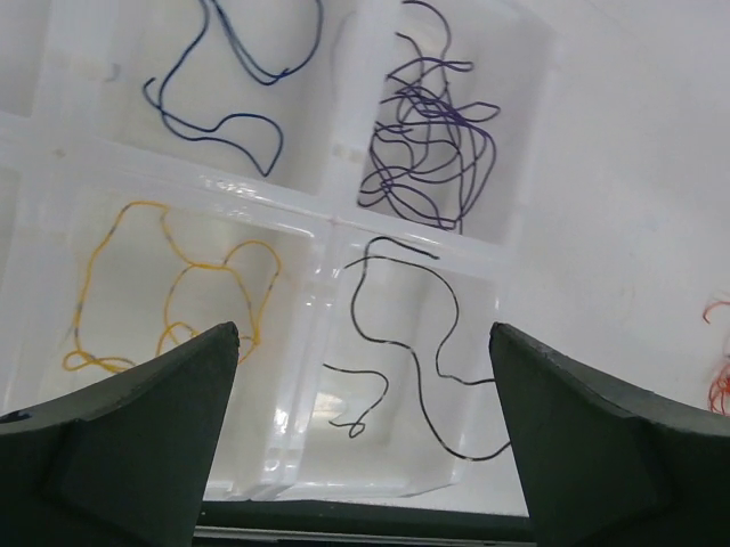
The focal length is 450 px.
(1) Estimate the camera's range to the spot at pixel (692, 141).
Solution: 43.7cm
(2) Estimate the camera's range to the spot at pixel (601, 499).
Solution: 7.9cm
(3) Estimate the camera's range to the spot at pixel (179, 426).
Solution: 10.3cm
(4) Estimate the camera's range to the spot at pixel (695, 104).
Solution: 43.1cm
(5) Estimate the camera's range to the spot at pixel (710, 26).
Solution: 42.3cm
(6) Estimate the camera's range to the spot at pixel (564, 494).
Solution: 9.4cm
